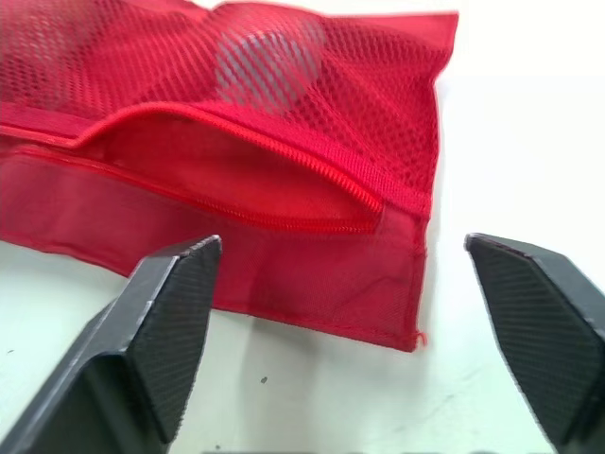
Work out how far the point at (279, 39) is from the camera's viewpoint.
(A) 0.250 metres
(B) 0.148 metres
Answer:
(B)
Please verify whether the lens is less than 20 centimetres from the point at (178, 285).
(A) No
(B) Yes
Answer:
(B)
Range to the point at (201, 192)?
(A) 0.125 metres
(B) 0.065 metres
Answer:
(A)
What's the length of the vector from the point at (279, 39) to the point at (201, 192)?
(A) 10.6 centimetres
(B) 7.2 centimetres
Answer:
(B)
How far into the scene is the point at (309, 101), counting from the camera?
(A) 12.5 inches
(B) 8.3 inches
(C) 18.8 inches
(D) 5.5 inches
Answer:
(D)
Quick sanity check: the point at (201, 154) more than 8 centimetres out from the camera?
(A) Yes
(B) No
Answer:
(A)
